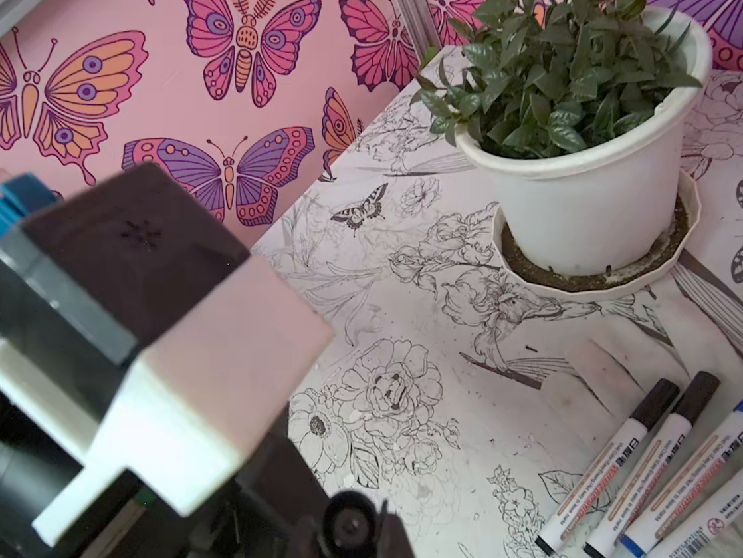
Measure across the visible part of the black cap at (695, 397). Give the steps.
Real size ≈ 3.3 cm
Opposite edges: (683, 417), (711, 373)
Size in the image = √((711 - 683)² + (417 - 373)²) = 52 px
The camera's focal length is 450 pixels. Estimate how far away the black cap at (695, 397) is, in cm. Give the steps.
Depth = focal length × real size / size in the image = 450 × 3.3 / 52 = 28.6 cm
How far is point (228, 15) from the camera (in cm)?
62.4
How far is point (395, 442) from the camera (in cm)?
40.1
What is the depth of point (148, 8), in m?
0.574
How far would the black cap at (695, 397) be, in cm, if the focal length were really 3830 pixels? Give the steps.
Depth = focal length × real size / size in the image = 3830 × 3.3 / 52 = 243.1 cm
